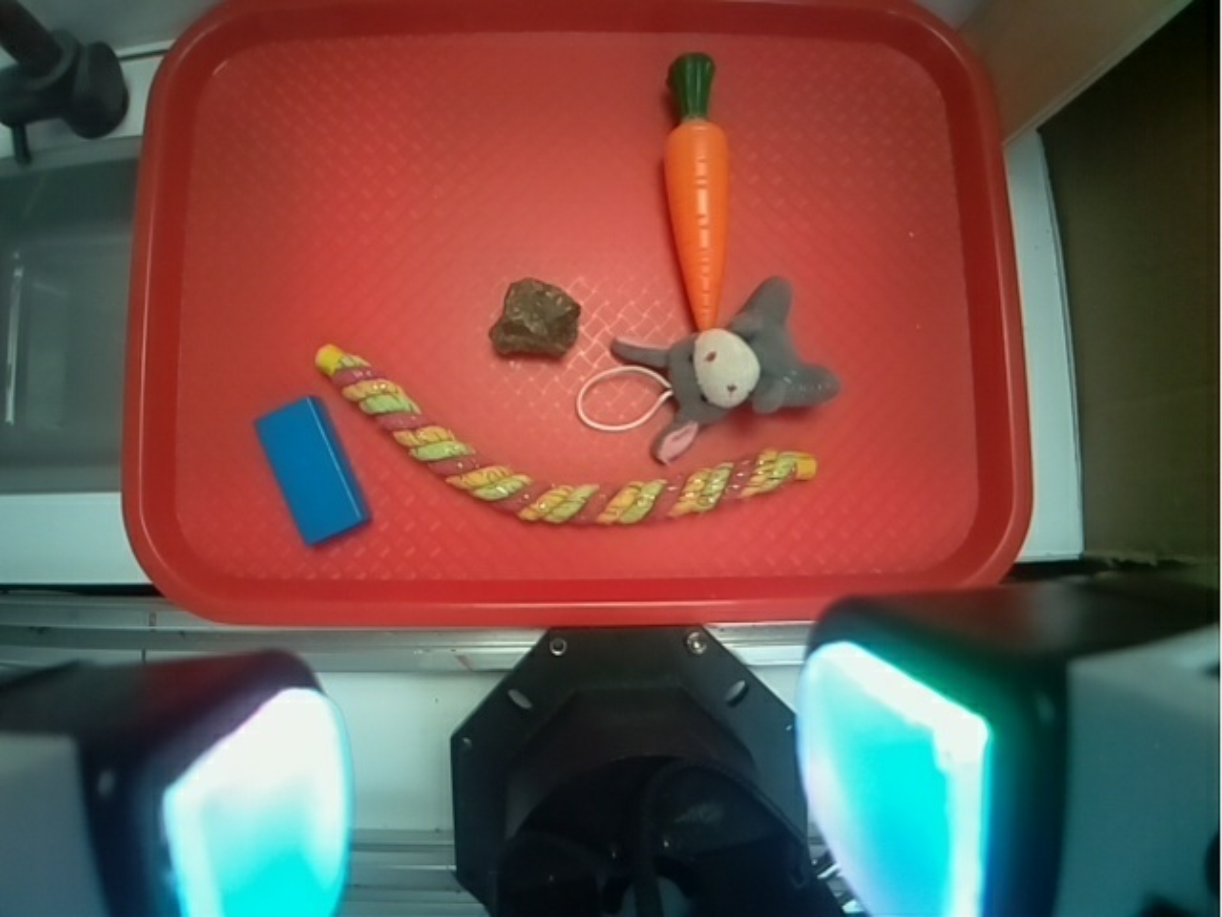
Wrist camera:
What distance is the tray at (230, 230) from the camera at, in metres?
0.284 metres

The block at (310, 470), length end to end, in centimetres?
6.1 centimetres

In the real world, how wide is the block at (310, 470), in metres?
0.030 metres

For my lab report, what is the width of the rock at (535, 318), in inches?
1.4 inches

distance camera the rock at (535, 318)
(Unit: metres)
0.256 metres

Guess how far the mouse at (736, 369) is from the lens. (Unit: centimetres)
24.5 centimetres

